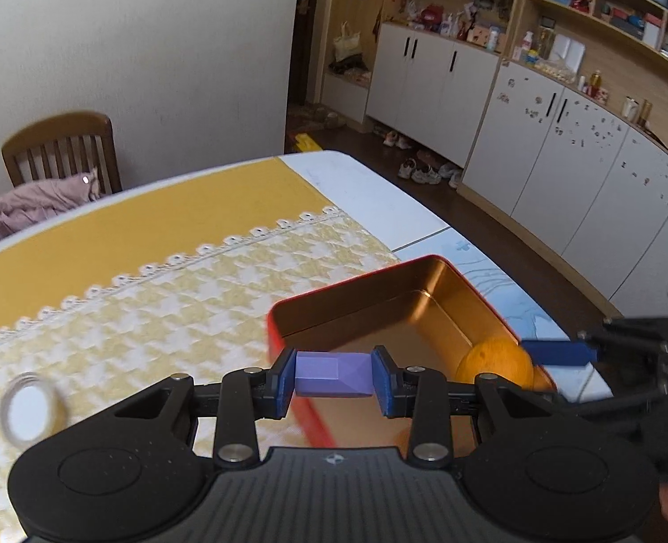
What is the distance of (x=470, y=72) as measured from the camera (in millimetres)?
1623

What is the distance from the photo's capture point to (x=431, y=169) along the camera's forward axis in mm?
2063

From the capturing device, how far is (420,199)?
1936mm

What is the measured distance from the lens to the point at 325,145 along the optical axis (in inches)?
90.75

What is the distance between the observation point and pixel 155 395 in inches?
3.32

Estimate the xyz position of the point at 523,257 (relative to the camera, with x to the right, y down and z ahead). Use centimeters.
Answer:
(107.3, -8.0, 167.5)

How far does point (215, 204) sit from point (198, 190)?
49 mm

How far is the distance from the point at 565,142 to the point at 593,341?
1753mm

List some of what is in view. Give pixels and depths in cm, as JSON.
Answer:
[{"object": "purple block", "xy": [334, 375], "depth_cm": 14.3}]

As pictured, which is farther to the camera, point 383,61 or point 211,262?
point 383,61

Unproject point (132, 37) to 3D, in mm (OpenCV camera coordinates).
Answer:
(-610, -712, 682)

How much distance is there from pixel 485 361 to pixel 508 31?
6.709 ft

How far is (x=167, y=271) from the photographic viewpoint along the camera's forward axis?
33.3 centimetres

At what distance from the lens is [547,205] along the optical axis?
61.86 inches

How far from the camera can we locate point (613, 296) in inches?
53.81

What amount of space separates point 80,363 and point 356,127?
8.996 ft

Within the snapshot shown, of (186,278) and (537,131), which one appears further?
(537,131)
